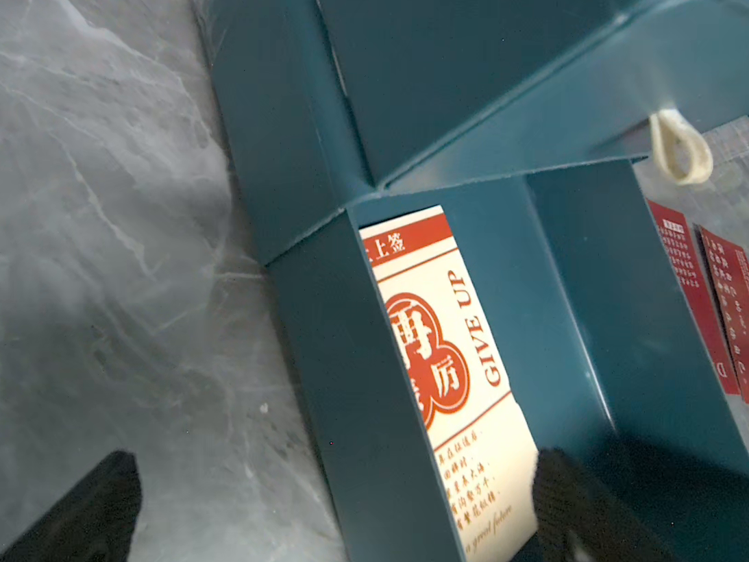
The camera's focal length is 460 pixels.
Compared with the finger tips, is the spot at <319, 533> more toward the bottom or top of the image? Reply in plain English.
The spot at <319, 533> is closer to the bottom edge than the finger tips.

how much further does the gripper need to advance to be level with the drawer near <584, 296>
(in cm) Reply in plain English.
Projected onto the approach axis, the distance from the fingertips to the drawer near <584, 296> comes to 14.9 centimeters.

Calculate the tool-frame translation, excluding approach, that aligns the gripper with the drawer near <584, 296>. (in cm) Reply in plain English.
The sideways and vertical offset from the gripper's axis to the drawer near <584, 296> is 13.5 centimeters to the right and 6.8 centimeters down.

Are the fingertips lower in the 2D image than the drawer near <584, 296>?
Yes.

